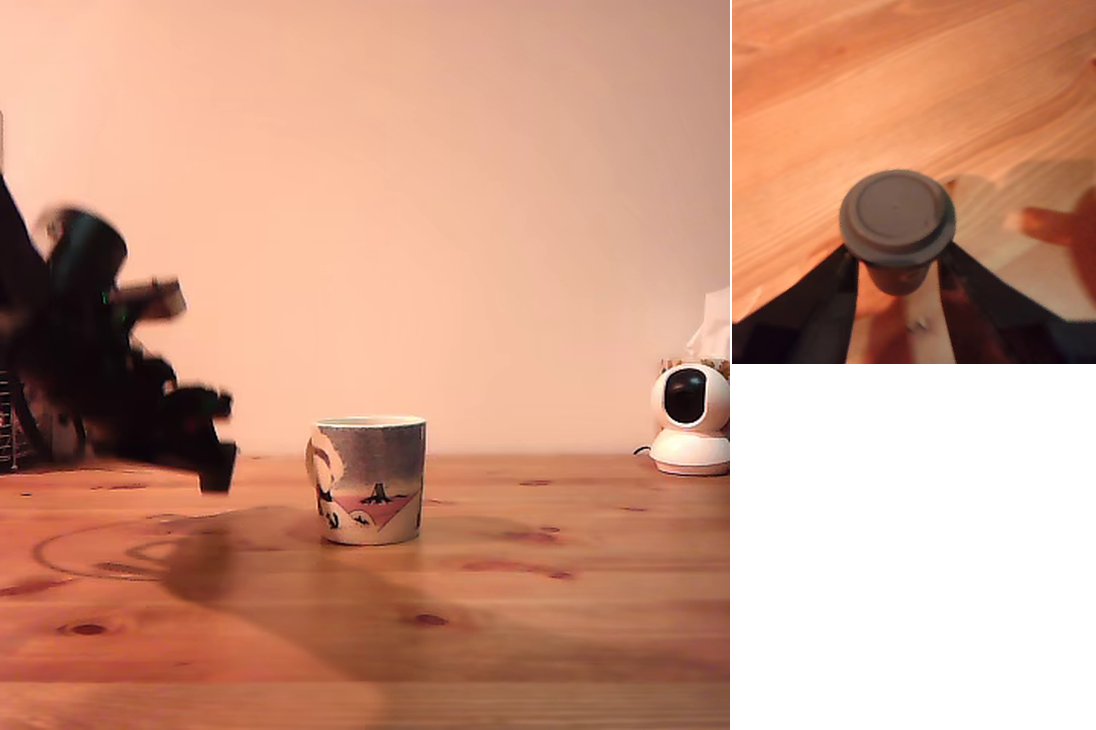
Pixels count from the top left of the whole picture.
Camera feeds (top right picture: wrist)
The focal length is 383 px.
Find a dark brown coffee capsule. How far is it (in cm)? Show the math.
Pixel: (896, 218)
Edge pixels: (839, 218), (955, 218)
Apparent size = 955 - 839 = 116 px
True size ~ 3.7 cm
Depth = focal length * true size / apparent size = 383 * 3.7 / 116 = 12.2 cm
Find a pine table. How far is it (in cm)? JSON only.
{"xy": [777, 126], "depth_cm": 21.0}
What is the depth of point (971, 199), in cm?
18.6
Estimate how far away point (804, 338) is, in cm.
7.4
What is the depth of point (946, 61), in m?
0.238
